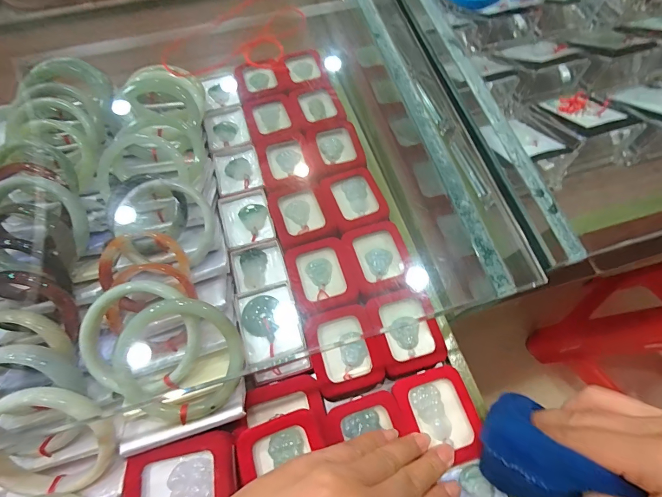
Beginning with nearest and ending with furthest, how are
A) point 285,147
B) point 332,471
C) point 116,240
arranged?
point 332,471 → point 116,240 → point 285,147

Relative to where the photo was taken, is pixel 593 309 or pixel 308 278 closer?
pixel 308 278

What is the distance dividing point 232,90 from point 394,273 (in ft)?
0.970

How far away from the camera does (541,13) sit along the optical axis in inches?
16.01

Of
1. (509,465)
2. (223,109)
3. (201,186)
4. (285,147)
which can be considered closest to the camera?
(509,465)

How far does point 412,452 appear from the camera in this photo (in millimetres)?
228

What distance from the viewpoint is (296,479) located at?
0.601ft

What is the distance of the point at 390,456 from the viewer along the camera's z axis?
0.711 ft

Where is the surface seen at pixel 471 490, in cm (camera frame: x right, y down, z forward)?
(9.8, 16.8, 24.6)

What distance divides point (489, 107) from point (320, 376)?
0.789ft

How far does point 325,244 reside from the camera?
0.321 metres

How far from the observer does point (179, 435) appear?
0.762ft

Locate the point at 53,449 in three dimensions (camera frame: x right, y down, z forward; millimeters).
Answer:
(-179, 130, 229)

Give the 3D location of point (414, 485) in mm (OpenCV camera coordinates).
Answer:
(50, 141, 211)

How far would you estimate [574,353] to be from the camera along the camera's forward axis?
3.019 feet

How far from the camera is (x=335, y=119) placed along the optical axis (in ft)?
1.266

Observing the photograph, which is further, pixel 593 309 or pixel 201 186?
pixel 593 309

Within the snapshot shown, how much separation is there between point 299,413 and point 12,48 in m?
0.960

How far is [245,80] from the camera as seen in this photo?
414mm

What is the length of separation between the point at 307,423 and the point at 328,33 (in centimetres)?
52.1

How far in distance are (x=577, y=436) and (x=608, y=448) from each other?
15 mm

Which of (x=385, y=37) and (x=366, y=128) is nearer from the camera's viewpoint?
(x=385, y=37)

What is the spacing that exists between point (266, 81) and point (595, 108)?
0.339 m
